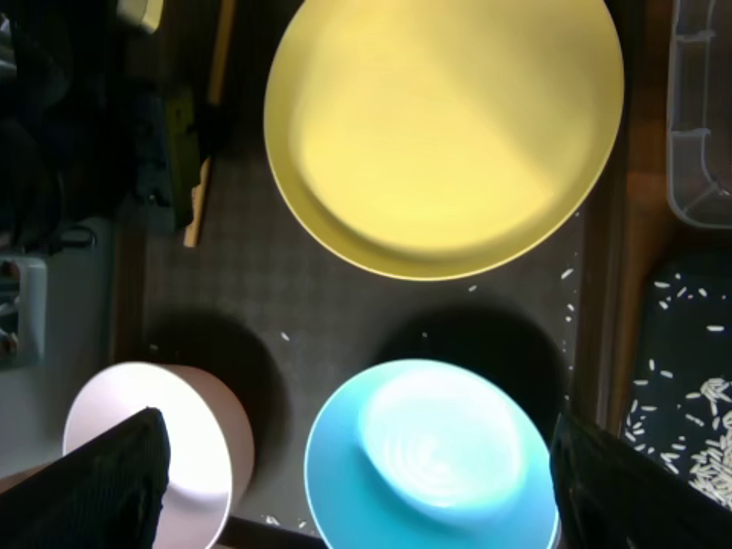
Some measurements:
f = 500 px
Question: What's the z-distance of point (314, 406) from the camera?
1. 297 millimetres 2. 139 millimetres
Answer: 1

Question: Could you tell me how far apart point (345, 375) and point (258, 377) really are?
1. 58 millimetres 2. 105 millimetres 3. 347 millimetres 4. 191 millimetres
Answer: 1

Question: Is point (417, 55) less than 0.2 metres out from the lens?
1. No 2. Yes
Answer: 1

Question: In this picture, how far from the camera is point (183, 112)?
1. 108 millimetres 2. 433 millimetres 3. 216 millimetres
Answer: 3

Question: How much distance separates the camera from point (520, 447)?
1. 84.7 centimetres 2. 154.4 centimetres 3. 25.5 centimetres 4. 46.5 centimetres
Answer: 3

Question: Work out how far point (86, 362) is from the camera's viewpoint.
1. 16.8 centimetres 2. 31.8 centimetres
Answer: 2

